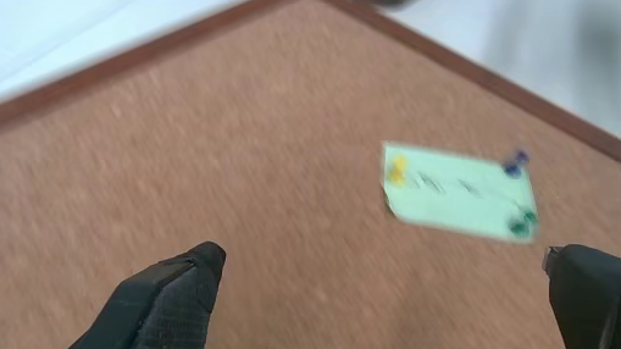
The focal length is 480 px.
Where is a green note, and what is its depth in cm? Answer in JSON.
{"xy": [434, 188], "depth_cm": 23.4}
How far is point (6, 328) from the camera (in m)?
0.160
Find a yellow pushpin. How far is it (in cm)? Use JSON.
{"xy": [399, 162], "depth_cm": 24.1}
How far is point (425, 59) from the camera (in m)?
0.309
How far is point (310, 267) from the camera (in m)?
0.194
